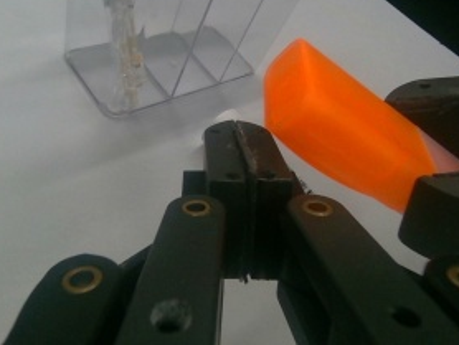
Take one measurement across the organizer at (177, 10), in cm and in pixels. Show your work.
Physical size ≈ 13.2 cm
Opposite edges: (66, 33), (278, 33)
Size in the image = 278 − 66 = 212 px
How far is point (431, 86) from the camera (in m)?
0.096
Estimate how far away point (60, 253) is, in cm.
14.8
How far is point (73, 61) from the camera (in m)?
0.214
